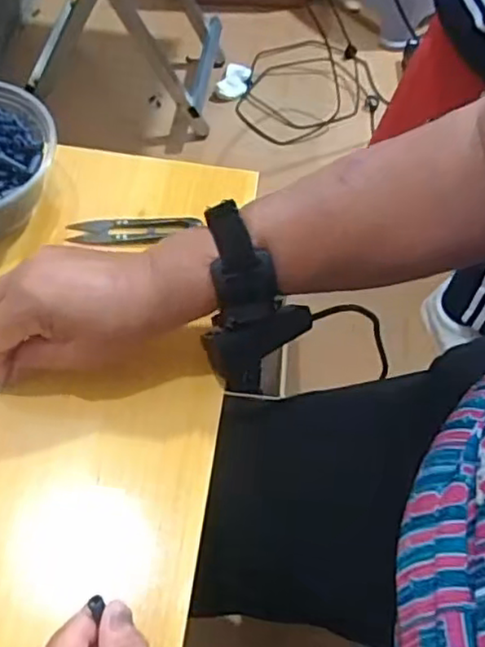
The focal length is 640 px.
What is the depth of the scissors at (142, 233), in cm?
49.1
